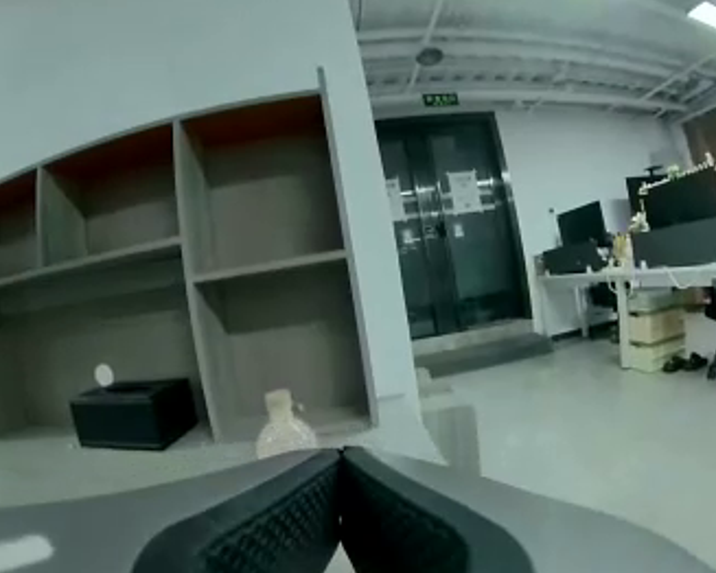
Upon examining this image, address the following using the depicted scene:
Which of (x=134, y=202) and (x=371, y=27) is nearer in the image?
(x=134, y=202)

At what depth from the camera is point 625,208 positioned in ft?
10.703

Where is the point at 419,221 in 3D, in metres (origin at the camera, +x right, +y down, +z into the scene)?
(0.632, -0.667, 3.358)

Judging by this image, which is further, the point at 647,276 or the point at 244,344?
the point at 647,276

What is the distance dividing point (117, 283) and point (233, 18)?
2.172 feet

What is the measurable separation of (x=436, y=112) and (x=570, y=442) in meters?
3.308

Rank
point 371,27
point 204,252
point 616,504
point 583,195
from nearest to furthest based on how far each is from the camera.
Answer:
point 204,252, point 616,504, point 371,27, point 583,195

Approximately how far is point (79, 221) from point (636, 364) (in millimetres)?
3077

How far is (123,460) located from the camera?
0.433 metres

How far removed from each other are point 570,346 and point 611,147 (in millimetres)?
2485

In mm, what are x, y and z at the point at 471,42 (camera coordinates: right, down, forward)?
(921, -1958, 2252)

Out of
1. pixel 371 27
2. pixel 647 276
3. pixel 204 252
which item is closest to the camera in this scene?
pixel 204 252

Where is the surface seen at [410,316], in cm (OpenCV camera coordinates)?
(53.3, 29.8, 332.3)

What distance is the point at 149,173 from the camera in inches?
23.82

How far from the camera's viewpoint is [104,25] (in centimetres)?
61.2

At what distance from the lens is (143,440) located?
0.463 m

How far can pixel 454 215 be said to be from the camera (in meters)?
3.363

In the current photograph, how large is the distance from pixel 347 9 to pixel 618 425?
7.034 ft

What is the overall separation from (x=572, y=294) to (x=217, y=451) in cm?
372.6

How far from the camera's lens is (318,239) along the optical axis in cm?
61.9

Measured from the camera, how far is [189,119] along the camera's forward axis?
49.3cm

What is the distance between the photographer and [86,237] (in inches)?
23.52
